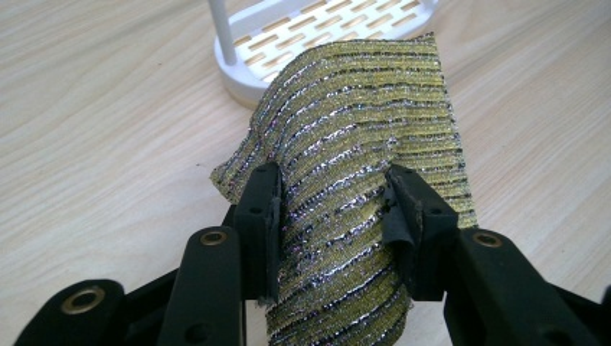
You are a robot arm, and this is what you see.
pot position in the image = no pot in view
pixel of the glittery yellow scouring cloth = (360, 154)
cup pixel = no cup in this image
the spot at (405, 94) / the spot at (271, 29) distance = 139 millimeters
